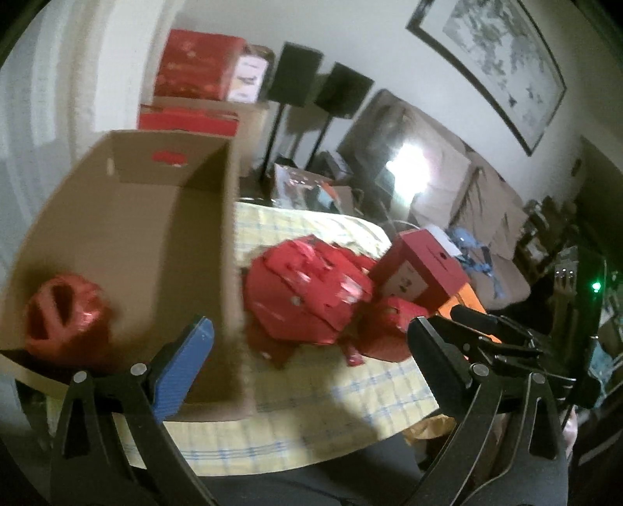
Q: Between the spot at pixel [479, 414] and the spot at pixel [425, 295], how far is it? Answer in centimetres.
A: 28.7 centimetres
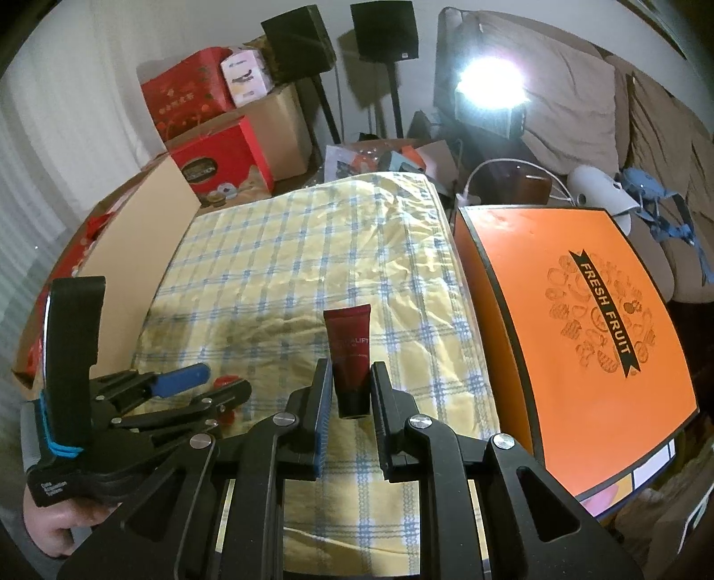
Q: Between the spot at pixel [218, 267] and the spot at pixel [205, 105], how far is it? Answer in centimetres.
A: 55.1 centimetres
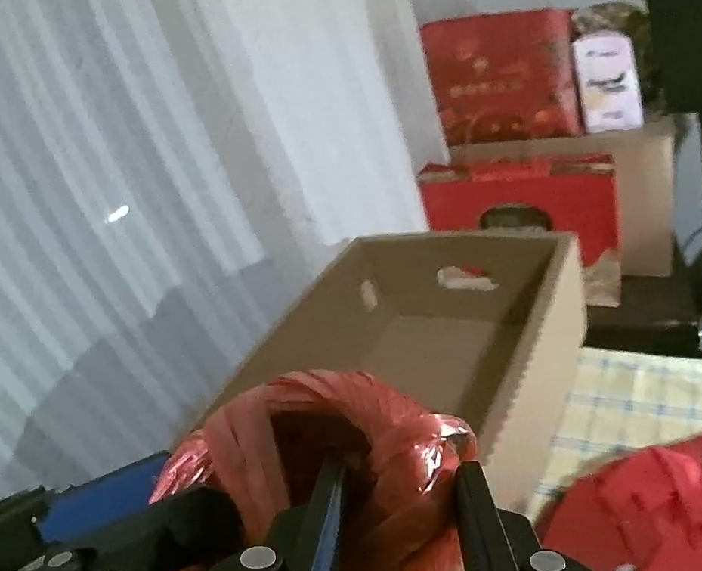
Q: Between the spot at pixel [459, 175] and the spot at pixel [174, 484], how far is it? Answer in centimetres.
A: 65.1 centimetres
